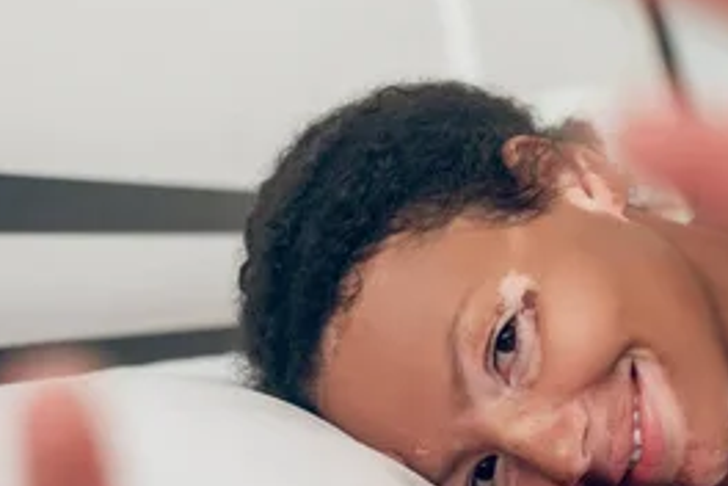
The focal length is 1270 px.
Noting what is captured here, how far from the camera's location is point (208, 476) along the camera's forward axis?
2.59 ft

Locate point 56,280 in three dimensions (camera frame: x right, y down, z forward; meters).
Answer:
(-0.33, 0.04, 1.41)

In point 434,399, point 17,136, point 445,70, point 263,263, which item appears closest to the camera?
point 434,399

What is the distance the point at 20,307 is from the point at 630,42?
1504 mm

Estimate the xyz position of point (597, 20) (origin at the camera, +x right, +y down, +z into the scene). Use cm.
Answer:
(45, -42, 246)

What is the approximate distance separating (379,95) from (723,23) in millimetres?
827

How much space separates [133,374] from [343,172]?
8.8 inches

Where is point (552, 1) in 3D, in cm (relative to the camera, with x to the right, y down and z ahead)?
(35, -45, 241)

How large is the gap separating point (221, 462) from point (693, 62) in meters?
1.99

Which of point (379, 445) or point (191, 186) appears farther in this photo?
point (191, 186)

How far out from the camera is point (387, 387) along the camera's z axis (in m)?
0.90

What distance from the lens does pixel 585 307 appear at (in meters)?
0.89

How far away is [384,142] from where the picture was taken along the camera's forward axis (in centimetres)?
103

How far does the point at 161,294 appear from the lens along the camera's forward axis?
1.56 m

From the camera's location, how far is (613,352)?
0.88m

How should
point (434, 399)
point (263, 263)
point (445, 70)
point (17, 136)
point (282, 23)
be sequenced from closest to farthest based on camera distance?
point (434, 399)
point (263, 263)
point (17, 136)
point (282, 23)
point (445, 70)

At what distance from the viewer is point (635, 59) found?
8.20 feet

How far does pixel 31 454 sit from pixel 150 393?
1.94 feet

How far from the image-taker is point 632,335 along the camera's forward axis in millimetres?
890

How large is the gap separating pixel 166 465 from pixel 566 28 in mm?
1791

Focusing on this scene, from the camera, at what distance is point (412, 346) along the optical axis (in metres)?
0.88

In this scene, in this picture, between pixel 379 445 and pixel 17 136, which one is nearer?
pixel 379 445
